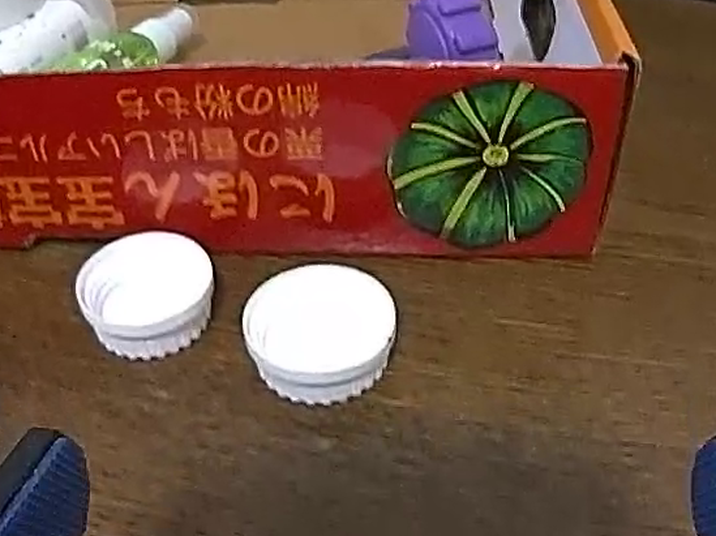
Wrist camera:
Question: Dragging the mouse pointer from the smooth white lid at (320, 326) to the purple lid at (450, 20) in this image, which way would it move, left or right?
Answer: Right.

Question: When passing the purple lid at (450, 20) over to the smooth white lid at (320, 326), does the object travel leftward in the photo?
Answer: Yes.

